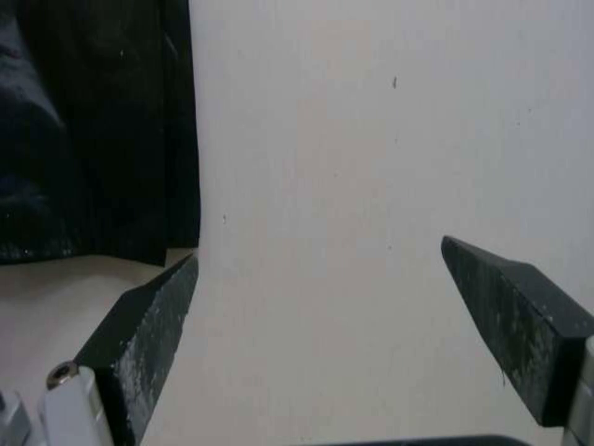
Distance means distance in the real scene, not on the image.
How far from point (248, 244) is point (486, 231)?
1.167 ft

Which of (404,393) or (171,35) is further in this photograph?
(404,393)

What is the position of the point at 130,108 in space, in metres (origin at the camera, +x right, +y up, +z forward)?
(-0.202, 0.105, 0.360)

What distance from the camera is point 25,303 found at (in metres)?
0.437

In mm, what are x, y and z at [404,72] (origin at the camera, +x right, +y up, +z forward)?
(143, 154, 405)

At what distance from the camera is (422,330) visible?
0.473 m

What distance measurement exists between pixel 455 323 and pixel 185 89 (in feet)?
1.543

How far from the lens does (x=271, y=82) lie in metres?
0.399

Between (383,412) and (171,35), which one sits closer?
(171,35)

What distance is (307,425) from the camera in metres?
0.495

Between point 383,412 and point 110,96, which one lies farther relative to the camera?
point 383,412

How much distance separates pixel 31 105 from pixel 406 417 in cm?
62.4

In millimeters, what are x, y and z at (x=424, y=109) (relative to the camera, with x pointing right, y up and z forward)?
(174, 119, 414)

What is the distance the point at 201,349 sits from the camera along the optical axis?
18.29 inches

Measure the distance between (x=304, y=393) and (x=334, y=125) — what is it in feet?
1.039

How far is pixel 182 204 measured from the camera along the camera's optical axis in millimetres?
397

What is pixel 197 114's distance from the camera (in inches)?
15.86

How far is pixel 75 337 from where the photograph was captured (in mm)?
452

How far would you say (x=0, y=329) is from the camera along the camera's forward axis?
17.39 inches

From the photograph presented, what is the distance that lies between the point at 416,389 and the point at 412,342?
6.5 cm

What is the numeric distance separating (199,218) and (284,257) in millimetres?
128
